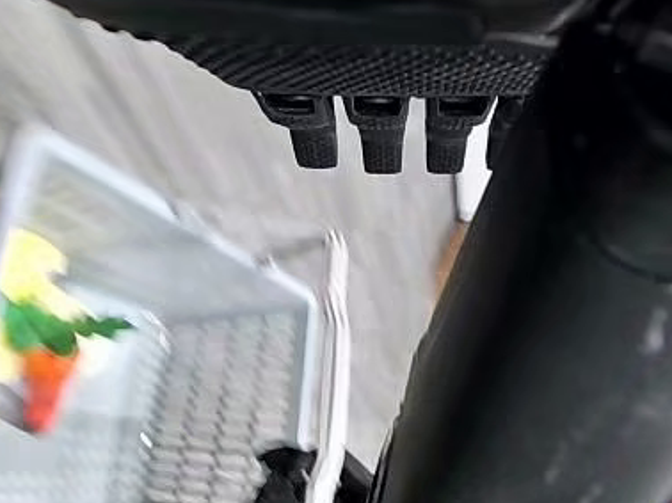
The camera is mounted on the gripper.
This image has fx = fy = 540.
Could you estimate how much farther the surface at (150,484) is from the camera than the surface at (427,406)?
567 mm
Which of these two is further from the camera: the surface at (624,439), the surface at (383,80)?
The surface at (383,80)
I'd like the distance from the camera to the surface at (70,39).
807 mm
